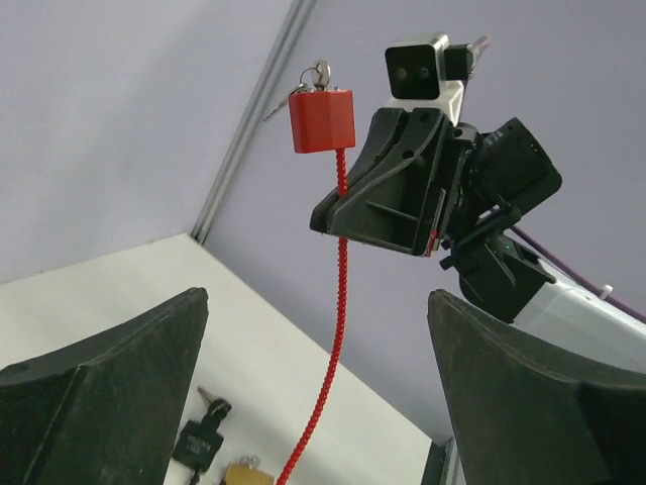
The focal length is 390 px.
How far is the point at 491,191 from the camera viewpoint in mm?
323

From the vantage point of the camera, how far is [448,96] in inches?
11.27

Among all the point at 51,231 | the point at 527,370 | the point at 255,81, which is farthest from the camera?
the point at 255,81

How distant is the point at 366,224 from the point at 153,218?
2.168 ft

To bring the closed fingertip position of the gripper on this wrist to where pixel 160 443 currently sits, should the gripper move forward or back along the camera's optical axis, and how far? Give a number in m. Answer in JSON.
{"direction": "back", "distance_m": 0.044}

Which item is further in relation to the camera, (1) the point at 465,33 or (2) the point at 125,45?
(1) the point at 465,33

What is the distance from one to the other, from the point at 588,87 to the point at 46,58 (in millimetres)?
747

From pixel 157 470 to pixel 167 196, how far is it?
29.43 inches

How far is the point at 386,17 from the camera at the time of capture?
0.701m

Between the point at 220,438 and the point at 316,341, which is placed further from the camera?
the point at 316,341

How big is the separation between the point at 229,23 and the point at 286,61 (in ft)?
0.564

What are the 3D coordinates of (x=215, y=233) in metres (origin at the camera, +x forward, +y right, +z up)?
(0.958, -0.267, 0.035)

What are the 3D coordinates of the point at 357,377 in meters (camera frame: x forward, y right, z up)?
(0.886, 0.075, -0.292)

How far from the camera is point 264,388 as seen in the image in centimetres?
67.4

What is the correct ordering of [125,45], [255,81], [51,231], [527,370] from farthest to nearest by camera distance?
1. [255,81]
2. [51,231]
3. [125,45]
4. [527,370]

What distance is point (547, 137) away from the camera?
63.9cm

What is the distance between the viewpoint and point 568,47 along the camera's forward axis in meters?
0.605

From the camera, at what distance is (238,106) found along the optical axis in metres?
0.793

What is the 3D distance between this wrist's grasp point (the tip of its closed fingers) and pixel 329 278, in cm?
71.4

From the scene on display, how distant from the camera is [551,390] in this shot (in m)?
0.068

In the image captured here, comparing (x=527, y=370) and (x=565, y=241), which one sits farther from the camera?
(x=565, y=241)

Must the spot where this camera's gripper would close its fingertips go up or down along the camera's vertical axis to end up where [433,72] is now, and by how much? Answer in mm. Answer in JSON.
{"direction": "up", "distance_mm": 145}

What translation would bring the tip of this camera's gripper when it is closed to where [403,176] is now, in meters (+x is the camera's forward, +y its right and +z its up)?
(0.118, 0.057, 0.068)

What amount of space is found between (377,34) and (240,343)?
2.040 ft

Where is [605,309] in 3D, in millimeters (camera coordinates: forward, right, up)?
(336, 244, -53)

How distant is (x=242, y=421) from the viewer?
602 millimetres

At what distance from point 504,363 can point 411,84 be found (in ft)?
0.850
